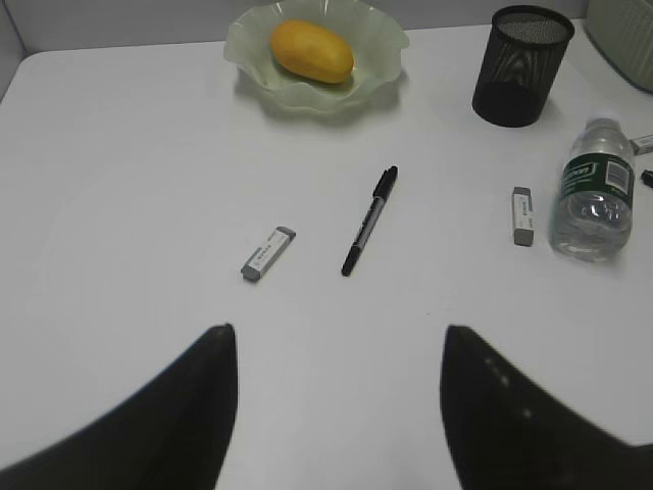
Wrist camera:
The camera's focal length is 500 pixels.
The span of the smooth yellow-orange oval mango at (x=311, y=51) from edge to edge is 5.9 centimeters.
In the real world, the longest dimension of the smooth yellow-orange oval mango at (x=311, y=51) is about 10.5 centimeters.
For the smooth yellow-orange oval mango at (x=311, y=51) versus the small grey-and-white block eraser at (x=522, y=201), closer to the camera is the small grey-and-white block eraser.
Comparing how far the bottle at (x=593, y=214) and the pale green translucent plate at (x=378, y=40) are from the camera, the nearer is the bottle.
